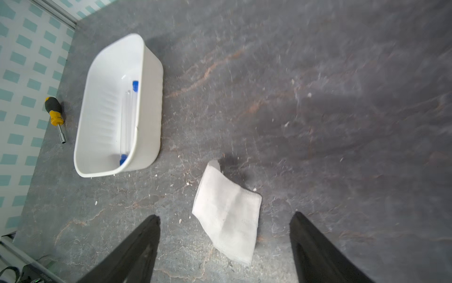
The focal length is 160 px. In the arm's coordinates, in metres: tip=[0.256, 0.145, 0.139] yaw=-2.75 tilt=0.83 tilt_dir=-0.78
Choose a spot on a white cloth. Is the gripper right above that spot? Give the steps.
White cloth: at (229, 208)
Spot straight below the gripper: (262, 205)
Error right in the picture ≈ -0.041 m
Error up in the picture ≈ -0.005 m
Picture right, in the arm's axes = (cos(yaw), sin(yaw)) = (cos(-2.75), sin(-2.75)) = (-0.924, -0.382)
Picture up, in the arm's axes = (-sin(yaw), cos(yaw)) = (0.382, -0.924)
Move = error right × picture right + error up × picture up = -0.041 × (-0.924, -0.382) + (-0.005) × (0.382, -0.924) = (0.036, 0.020) m
Goal = tip + move = (0.256, 0.145) + (0.036, 0.020) = (0.292, 0.165) m
Distance to move = √(0.036² + 0.020²) = 0.041 m
Lined up (within 0.02 m)? 0.041 ≥ 0.02, so no
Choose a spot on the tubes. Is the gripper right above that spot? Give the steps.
Tubes: at (128, 114)
Spot straight below the gripper: (262, 205)
Error right in the picture ≈ -0.286 m
Error up in the picture ≈ 0.165 m
Picture right, in the arm's axes = (cos(yaw), sin(yaw)) = (cos(-2.75), sin(-2.75)) = (-0.924, -0.382)
Picture up, in the arm's axes = (-sin(yaw), cos(yaw)) = (0.382, -0.924)
Move = error right × picture right + error up × picture up = -0.286 × (-0.924, -0.382) + 0.165 × (0.382, -0.924) = (0.327, -0.043) m
Goal = tip + move = (0.256, 0.145) + (0.327, -0.043) = (0.583, 0.102) m
Distance to move = √(0.327² + (-0.043)²) = 0.330 m
Lined up (within 0.02 m)? 0.330 ≥ 0.02, so no
